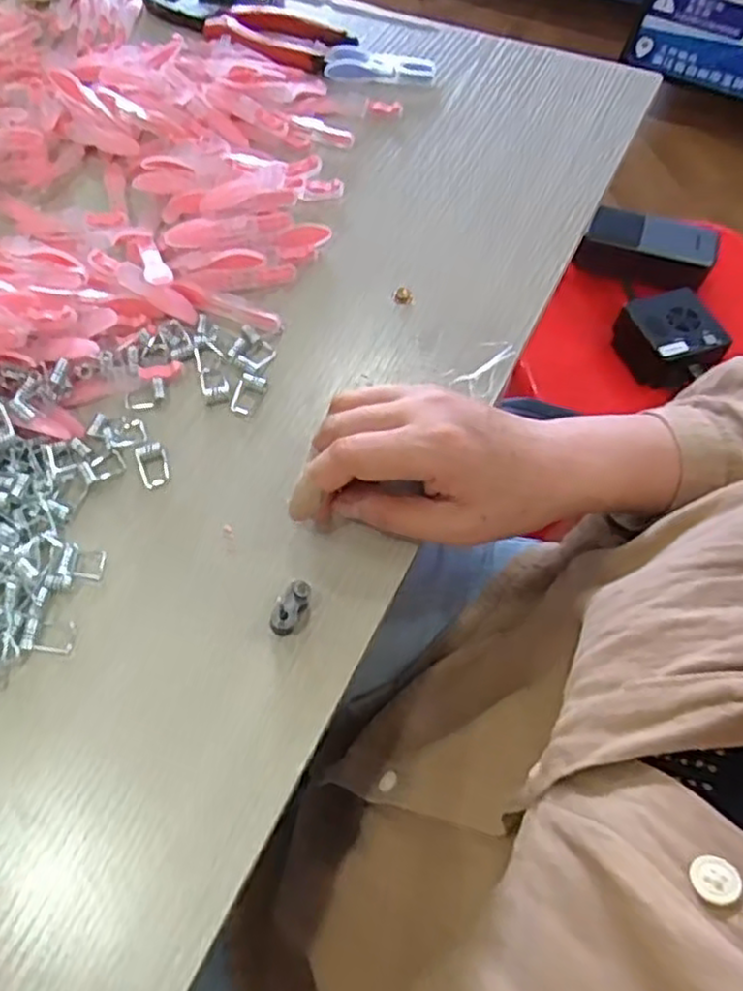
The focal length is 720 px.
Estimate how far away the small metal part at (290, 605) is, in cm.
32.2
